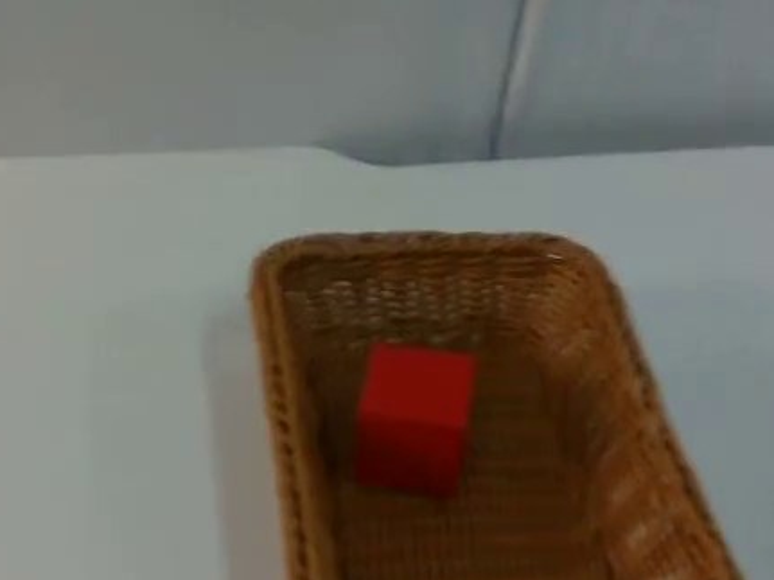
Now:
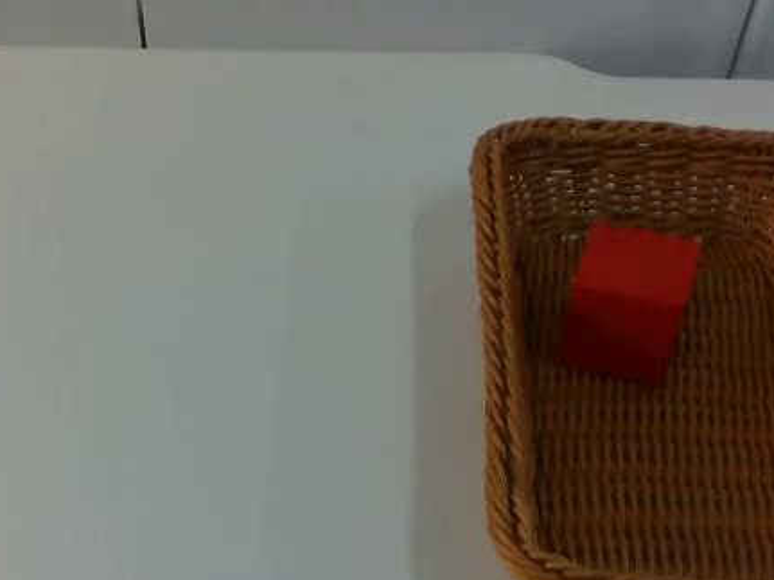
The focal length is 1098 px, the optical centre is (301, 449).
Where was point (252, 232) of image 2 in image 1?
[33, 363]
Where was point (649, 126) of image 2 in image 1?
[416, 236]
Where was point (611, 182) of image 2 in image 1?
[387, 290]
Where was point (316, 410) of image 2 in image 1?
[116, 557]
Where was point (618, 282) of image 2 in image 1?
[402, 407]
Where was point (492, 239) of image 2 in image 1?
[277, 370]
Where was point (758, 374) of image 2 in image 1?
[543, 474]
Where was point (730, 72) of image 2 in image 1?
[491, 155]
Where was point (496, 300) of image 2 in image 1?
[286, 435]
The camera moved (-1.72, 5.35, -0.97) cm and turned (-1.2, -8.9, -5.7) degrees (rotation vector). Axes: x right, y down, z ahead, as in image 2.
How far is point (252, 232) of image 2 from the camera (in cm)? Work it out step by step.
Same point in image 1: (33, 363)
Lens distortion: small
Without the rotation = (33, 363) rotated by (1.2, 8.9, 5.7) degrees = (219, 325)
Shift in y = 325 − 232 = 93 px
Pixels from centre = 325 − 449 = -124 px
Depth = (focal length × move down − pixels from centre × move ahead) ÷ shift = (1098 × 5.35 − (-124) × (-0.97)) ÷ 93 = (5874.3 − 120.28) ÷ 93 = 5754.02 ÷ 93 = 61.9 cm
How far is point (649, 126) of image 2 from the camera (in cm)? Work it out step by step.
Same point in image 1: (416, 236)
Lens distortion: small
Without the rotation = (416, 236) rotated by (1.2, 8.9, 5.7) degrees = (616, 227)
Shift in y = 227 − 126 = 101 px
Pixels from centre = 227 − 449 = -222 px
Depth = (focal length × move down − pixels from centre × move ahead) ÷ shift = (1098 × 5.35 − (-222) × (-0.97)) ÷ 101 = (5874.3 − 215.34) ÷ 101 = 5658.96 ÷ 101 = 56.0 cm
